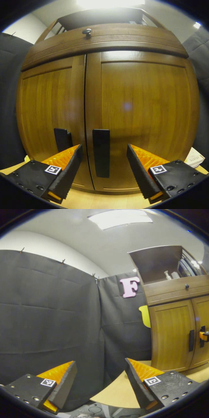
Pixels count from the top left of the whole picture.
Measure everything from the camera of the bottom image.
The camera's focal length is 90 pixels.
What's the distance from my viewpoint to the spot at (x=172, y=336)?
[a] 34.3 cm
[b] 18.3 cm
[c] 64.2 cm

[a] 34.3 cm

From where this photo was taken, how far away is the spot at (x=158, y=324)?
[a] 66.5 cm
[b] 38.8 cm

[b] 38.8 cm

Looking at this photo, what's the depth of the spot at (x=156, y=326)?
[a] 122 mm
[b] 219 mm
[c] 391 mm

[c] 391 mm

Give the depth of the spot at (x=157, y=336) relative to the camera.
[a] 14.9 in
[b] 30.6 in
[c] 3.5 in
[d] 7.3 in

[a] 14.9 in

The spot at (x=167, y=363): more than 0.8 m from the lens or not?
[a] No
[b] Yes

[a] No

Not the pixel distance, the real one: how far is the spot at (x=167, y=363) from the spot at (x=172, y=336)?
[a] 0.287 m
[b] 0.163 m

[b] 0.163 m

